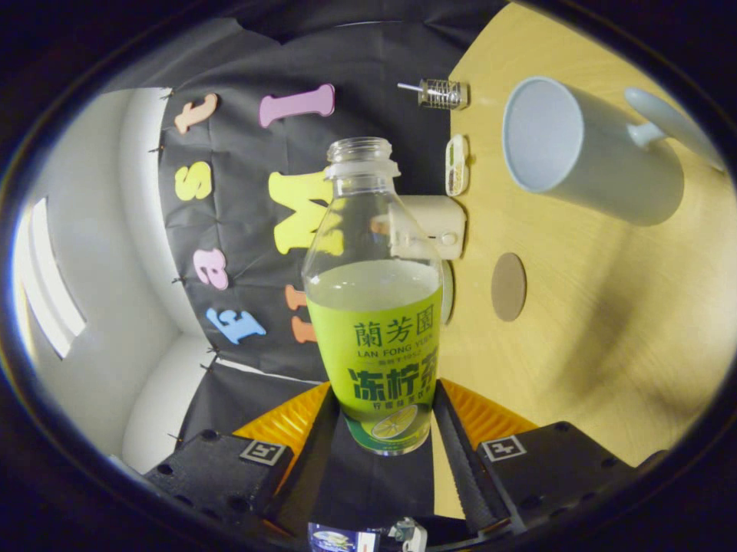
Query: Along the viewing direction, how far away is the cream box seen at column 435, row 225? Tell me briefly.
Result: Its depth is about 456 mm.
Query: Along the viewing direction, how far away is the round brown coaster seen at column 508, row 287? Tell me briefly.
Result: Its depth is about 312 mm.
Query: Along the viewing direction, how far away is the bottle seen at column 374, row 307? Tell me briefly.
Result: Its depth is about 85 mm.
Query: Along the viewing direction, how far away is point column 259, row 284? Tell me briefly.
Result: Its depth is about 1017 mm.
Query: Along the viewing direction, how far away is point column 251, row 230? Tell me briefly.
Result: Its depth is about 899 mm.
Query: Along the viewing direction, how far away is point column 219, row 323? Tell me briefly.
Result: Its depth is about 1210 mm.
